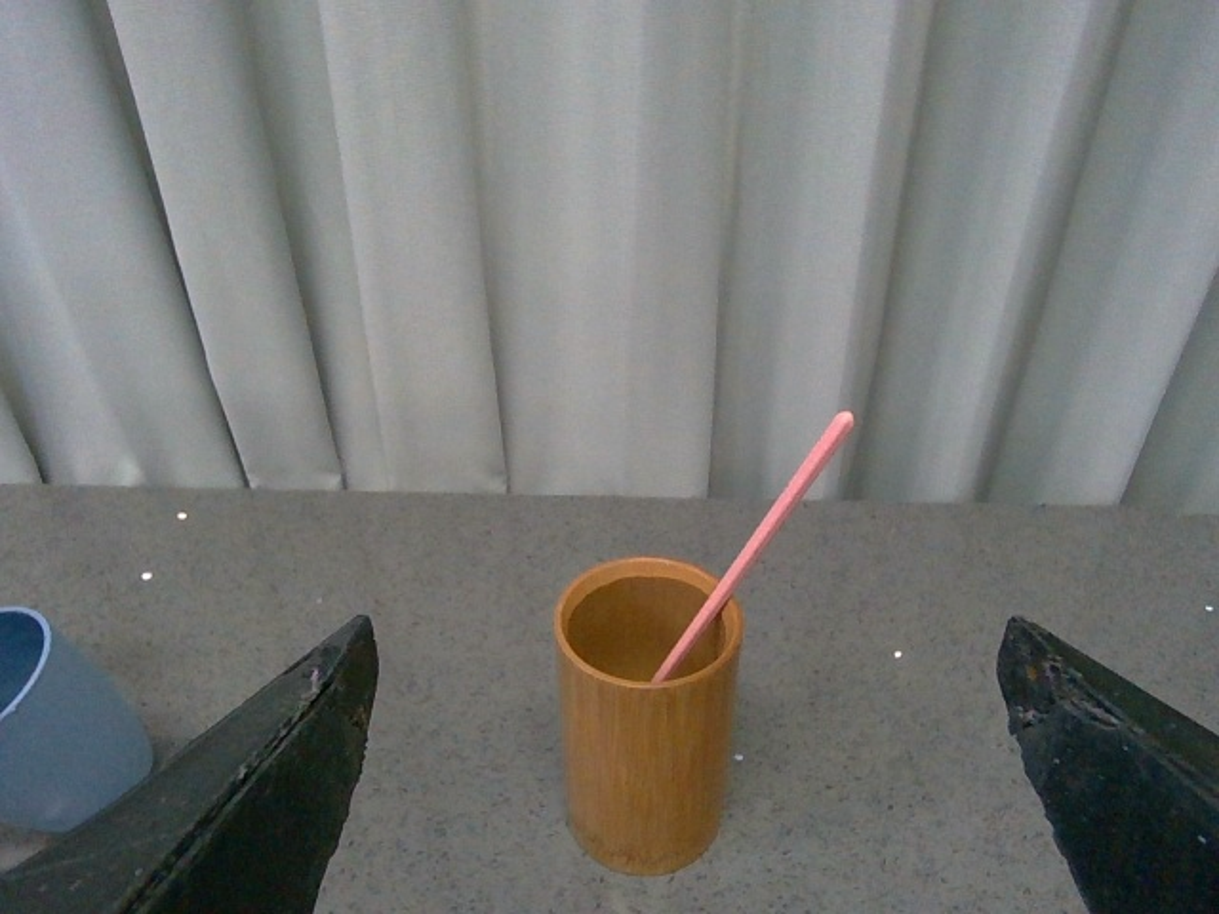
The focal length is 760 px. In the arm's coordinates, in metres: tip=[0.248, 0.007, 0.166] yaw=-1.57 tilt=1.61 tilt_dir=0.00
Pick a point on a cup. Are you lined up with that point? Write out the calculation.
Cup: pixel (644, 747)
Where the gripper would land if it went straight down: below the image
Offset right in the image ~ 0.000 m
Offset up in the image ~ 0.144 m
Image right, in the arm's axes = (cos(yaw), sin(yaw)) = (cos(-1.57), sin(-1.57)) = (0.001, -1.000)
Image up, in the arm's axes = (-sin(yaw), cos(yaw)) = (1.000, 0.001)
Move = offset right * image right + offset up * image up = 0.000 * (0.001, -1.000) + 0.144 * (1.000, 0.001) = (0.144, 0.000) m
Target = tip + move = (0.248, 0.007) + (0.144, 0.000) = (0.392, 0.007) m
Length of the move = sqrt(0.144**2 + 0.000**2) = 0.144 m
Lined up (within 0.02 m)? 0.144 >= 0.02, so no
